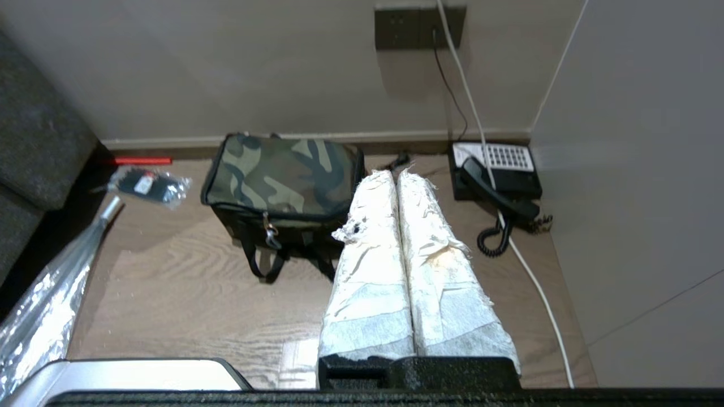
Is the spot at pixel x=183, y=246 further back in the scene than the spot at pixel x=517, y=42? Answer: Yes.
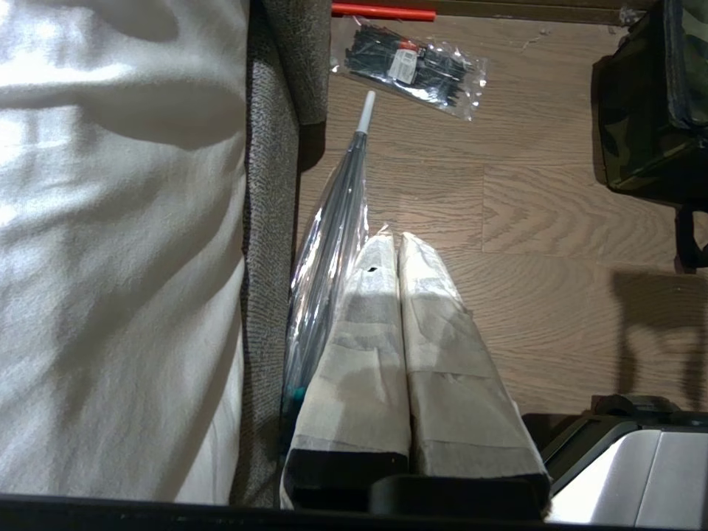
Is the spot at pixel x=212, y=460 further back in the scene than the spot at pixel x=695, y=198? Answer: No.
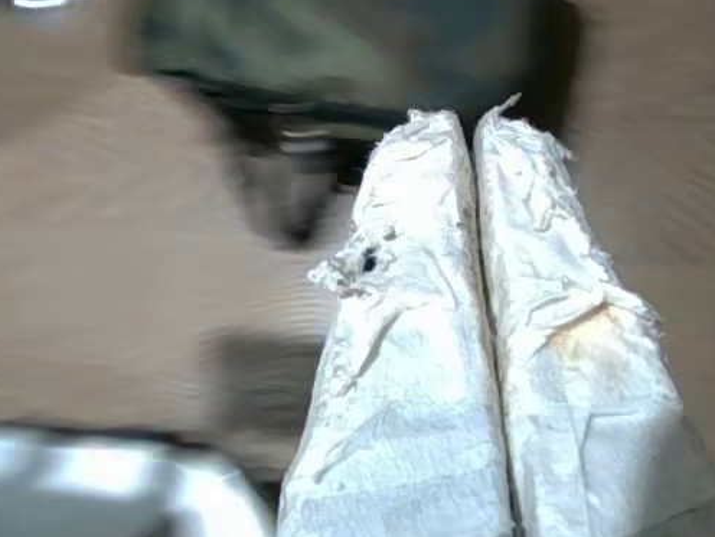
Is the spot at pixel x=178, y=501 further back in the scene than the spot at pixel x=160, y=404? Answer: No.
